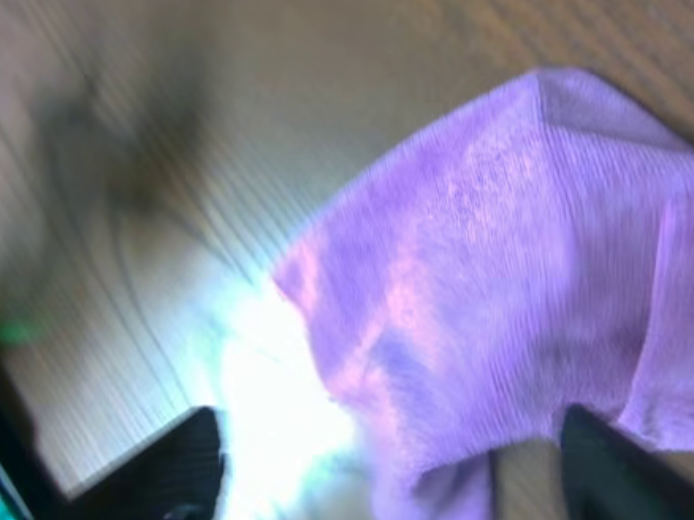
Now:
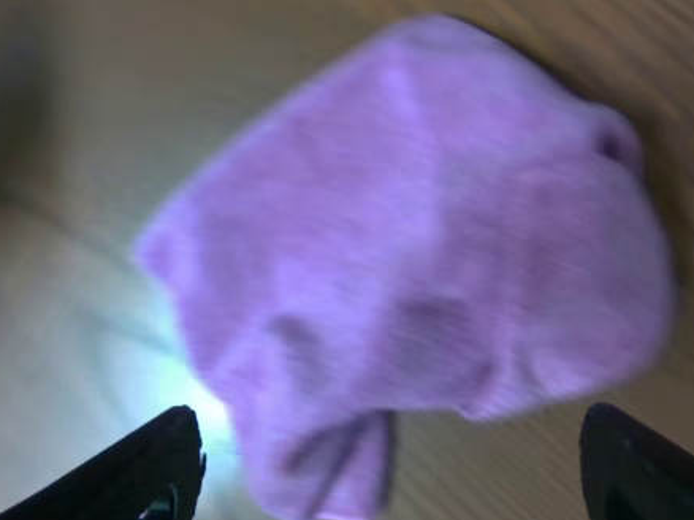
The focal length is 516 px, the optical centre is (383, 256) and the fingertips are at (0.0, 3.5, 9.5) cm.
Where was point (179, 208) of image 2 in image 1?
[311, 233]
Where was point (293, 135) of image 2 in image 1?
[423, 167]
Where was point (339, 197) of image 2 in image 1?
[466, 230]
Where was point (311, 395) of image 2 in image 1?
[422, 430]
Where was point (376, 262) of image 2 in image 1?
[502, 298]
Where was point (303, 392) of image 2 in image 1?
[413, 426]
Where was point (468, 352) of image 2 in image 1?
[595, 399]
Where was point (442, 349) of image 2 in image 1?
[567, 393]
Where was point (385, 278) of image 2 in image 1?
[511, 314]
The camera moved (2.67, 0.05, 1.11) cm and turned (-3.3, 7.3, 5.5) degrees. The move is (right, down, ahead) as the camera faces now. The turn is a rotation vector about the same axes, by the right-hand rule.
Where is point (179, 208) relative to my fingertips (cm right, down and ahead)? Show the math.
Match in image 1: (311, 233)
Lens distortion: small
With the camera's turn undone = (311, 233) rotated by (3.3, -7.3, -5.5) degrees = (239, 213)
Shift in x = 239 - 179 = 60 px
Pixels from centre = 239 - 383 = -144 px
Depth = (focal length * move right - pixels from centre * move ahead) / shift = (516 * 2.67 - (-144) * 1.11) / 60 = (1377.72 - (-159.84)) / 60 = 1537.56 / 60 = 25.6 cm
Right of the camera = (x - centre x) * depth / focal length = (179 - 383) * 25.6 / 516 = -10.1 cm
Down from the camera = (y - centre y) * depth / focal length = (208 - 256) * 25.6 / 516 = -2.4 cm
From the fingertips = (right, down, depth) - fingertips = (-10.1, -2.4, 25.6) - (0.0, 3.5, 9.5) = (-10.1, -5.9, 16.1) cm
Between the fingers? no
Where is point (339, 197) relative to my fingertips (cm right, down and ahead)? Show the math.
Match in image 1: (466, 230)
Lens distortion: small
With the camera's turn undone = (466, 230) rotated by (3.3, -7.3, -5.5) degrees = (396, 196)
Shift in x = 396 - 339 = 57 px
Pixels from centre = 396 - 383 = 13 px
Depth = (focal length * move right - pixels from centre * move ahead) / shift = (516 * 2.67 - 13 * 1.11) / 57 = (1377.72 - 14.43) / 57 = 1363.29 / 57 = 23.9 cm
Right of the camera = (x - centre x) * depth / focal length = (339 - 383) * 23.9 / 516 = -2.0 cm
Down from the camera = (y - centre y) * depth / focal length = (197 - 256) * 23.9 / 516 = -2.7 cm
From the fingertips = (right, down, depth) - fingertips = (-2.0, -2.7, 23.9) - (0.0, 3.5, 9.5) = (-2.0, -6.2, 14.4) cm
Between the fingers? no
